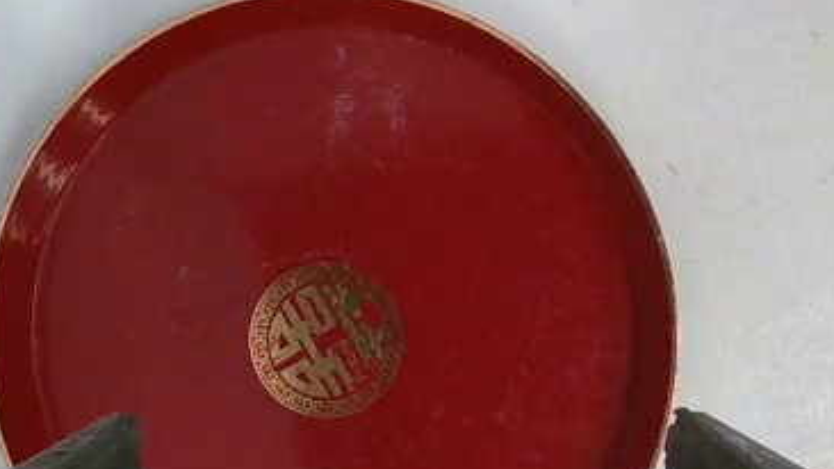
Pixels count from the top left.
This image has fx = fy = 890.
[request] Are the gripper fingertips closer than 35 cm to the gold emblem? True or false?
[reply] true
[request] Estimate how far the red tray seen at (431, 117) sits to the left or right of the gripper tips. Measure in centimetres. Leave out the unit. Use signs: + is right.
[reply] 1.0
[request] Need depth of the red tray from the camera. Measure in centimetres. Leave out the unit.
[reply] 39.4
